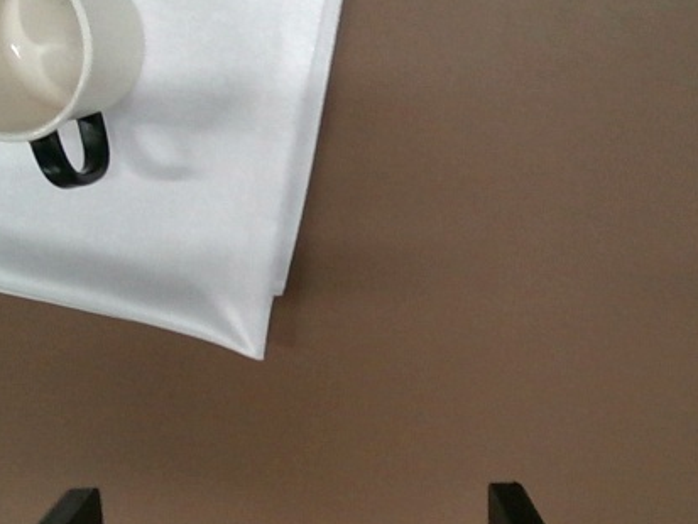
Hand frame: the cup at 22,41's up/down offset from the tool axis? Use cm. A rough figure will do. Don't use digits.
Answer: Up: sixteen centimetres
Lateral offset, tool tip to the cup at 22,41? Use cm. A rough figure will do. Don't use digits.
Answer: Left: eighteen centimetres
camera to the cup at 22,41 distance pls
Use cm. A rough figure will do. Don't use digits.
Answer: Thirty-nine centimetres
